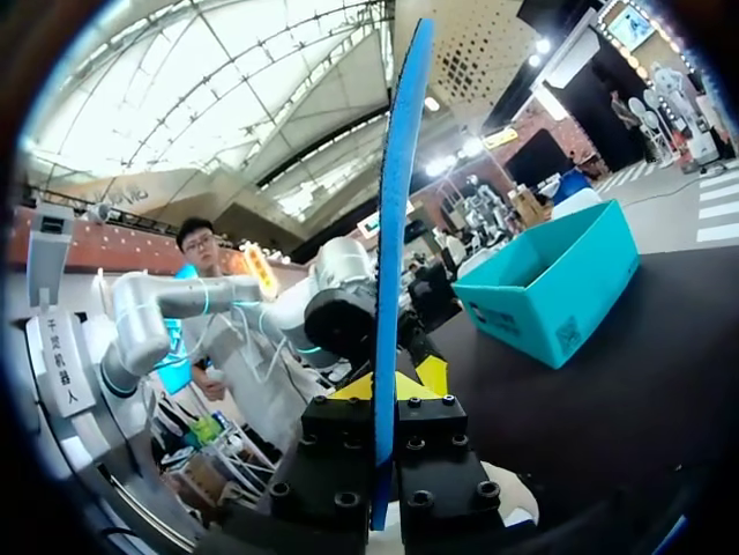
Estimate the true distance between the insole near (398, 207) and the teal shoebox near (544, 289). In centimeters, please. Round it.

My estimate is 29 centimeters.

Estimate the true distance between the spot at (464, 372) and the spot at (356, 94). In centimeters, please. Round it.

My estimate is 616 centimeters.

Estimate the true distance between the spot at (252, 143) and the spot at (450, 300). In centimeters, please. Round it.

My estimate is 519 centimeters.

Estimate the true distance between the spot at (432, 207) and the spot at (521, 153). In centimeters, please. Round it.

My estimate is 293 centimeters.

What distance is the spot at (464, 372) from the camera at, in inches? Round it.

Roughly 18 inches.

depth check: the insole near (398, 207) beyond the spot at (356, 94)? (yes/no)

No.

